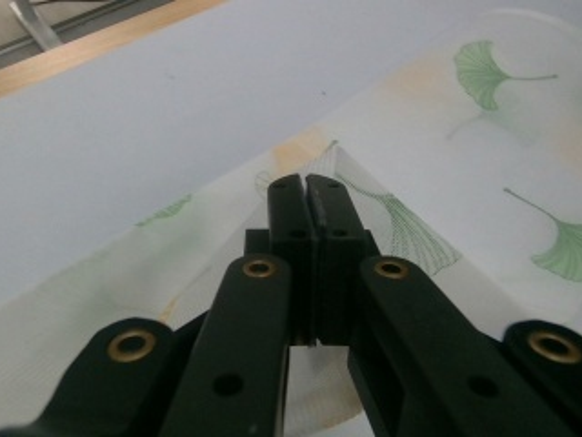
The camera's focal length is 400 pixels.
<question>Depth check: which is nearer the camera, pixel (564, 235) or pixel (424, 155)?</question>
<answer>pixel (564, 235)</answer>
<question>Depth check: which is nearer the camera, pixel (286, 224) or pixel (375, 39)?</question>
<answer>pixel (286, 224)</answer>
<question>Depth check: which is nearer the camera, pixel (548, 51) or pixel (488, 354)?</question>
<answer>pixel (488, 354)</answer>
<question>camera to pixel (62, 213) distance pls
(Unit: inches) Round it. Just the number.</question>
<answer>8</answer>
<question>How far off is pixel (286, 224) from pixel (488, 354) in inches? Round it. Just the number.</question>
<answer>2</answer>
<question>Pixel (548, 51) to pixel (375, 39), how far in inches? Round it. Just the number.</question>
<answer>5</answer>
